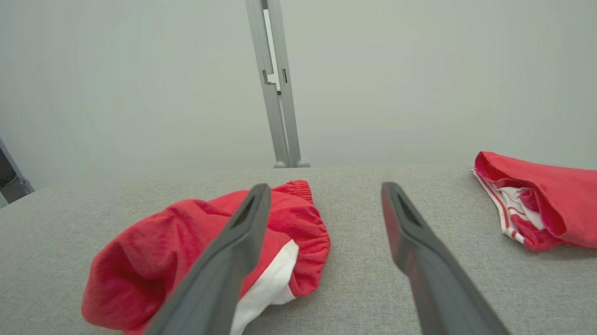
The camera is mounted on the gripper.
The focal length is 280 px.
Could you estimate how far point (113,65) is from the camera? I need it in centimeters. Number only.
79.7
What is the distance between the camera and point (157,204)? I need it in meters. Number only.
0.425
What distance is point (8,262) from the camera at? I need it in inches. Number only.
13.8
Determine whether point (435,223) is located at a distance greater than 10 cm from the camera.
Yes.
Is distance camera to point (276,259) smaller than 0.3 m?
Yes.
